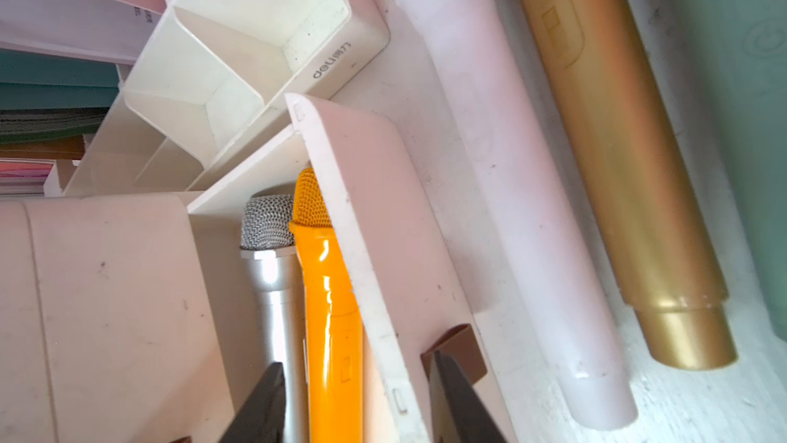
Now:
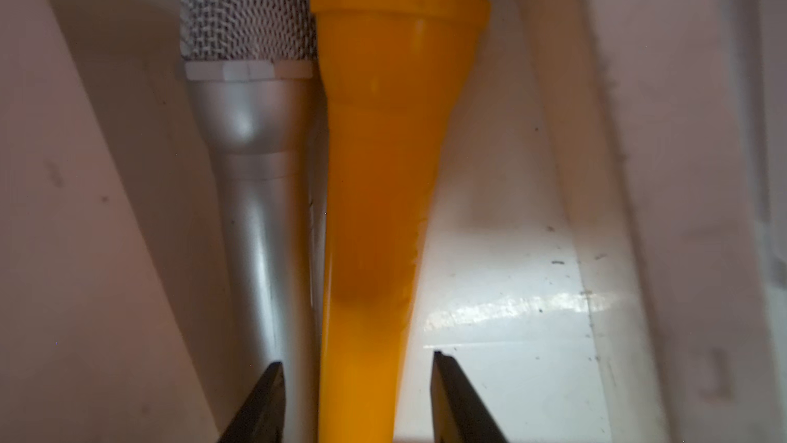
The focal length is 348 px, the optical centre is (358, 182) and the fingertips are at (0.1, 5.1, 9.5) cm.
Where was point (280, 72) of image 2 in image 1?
[279, 253]
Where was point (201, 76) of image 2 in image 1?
[246, 257]
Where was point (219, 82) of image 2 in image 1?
[253, 260]
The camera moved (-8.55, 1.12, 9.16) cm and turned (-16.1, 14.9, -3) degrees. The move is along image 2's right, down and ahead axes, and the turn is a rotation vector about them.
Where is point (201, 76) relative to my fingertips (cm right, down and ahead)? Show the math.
Same point in image 1: (246, 257)
Lens distortion: small, but non-square pixels can throw off triangulation
Depth ≈ 10.9 cm
Right of the camera ≈ -4.9 cm
Down from the camera ≈ -3.1 cm
From the fingertips = (right, down, depth) - fingertips = (-4.9, -3.1, 10.9) - (0.1, 5.1, 9.5) = (-5.0, -8.2, 1.4) cm
Between the fingers? no
